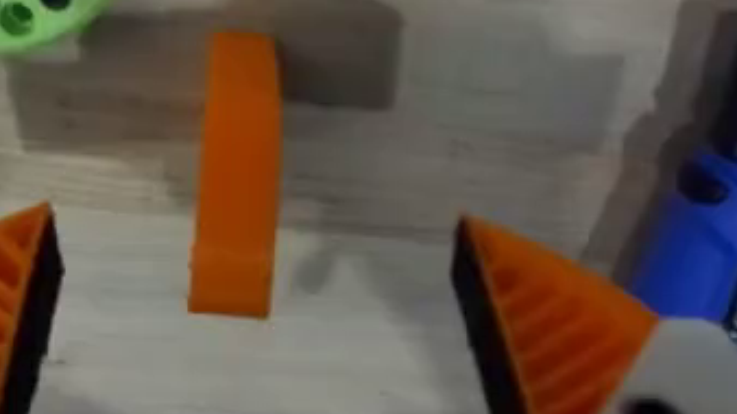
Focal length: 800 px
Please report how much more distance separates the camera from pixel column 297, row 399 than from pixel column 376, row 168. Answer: 2.2 in.
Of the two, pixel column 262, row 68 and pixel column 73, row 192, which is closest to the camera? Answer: Pixel column 262, row 68.
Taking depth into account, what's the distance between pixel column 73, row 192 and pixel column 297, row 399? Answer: 5.1 in.
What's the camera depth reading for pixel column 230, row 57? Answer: 8.7 in.
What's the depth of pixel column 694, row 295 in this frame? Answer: 10.5 in.
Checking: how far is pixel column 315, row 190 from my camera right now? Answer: 10.8 in.
